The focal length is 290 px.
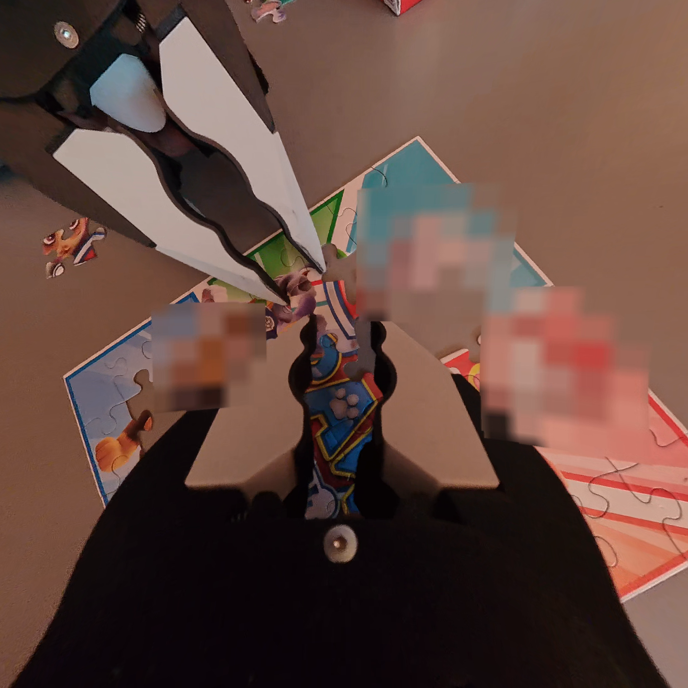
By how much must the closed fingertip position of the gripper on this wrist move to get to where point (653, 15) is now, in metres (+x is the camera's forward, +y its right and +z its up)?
(0.006, 0.169, 0.165)

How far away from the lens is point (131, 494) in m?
0.060

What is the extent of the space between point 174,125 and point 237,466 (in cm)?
16.5

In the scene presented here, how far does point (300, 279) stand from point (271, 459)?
4.70 inches

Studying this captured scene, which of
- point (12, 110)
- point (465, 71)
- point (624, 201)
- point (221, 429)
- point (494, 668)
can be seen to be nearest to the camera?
point (494, 668)

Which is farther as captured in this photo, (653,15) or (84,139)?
(653,15)

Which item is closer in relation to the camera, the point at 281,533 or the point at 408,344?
the point at 281,533

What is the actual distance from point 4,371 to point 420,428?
27.3cm

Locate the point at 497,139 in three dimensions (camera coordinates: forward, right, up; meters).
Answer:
(0.162, 0.086, 0.115)

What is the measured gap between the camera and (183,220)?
0.123 meters

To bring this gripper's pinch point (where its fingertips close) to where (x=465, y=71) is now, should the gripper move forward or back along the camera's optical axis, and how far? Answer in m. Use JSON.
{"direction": "forward", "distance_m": 0.021}

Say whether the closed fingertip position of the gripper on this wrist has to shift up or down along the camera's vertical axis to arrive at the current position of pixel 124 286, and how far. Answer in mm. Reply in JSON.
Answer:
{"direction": "up", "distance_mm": 23}

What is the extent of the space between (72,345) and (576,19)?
36.3cm

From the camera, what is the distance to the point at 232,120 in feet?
0.370

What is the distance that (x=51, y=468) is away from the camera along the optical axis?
0.566 feet

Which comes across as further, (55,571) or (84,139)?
(55,571)

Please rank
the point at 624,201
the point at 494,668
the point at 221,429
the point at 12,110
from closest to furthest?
the point at 494,668
the point at 221,429
the point at 12,110
the point at 624,201

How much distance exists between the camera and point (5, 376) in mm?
192

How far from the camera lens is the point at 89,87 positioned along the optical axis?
0.108 m

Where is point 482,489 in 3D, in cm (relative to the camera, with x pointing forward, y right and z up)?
(6.2, 3.0, -3.1)

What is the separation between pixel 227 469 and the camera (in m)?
0.065

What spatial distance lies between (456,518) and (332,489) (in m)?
0.095

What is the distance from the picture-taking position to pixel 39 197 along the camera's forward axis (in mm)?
218

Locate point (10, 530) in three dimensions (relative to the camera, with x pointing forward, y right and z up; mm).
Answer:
(169, -195, -110)

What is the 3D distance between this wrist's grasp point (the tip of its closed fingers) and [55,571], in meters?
0.213

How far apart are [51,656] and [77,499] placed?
17.4cm

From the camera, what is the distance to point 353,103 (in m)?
0.184
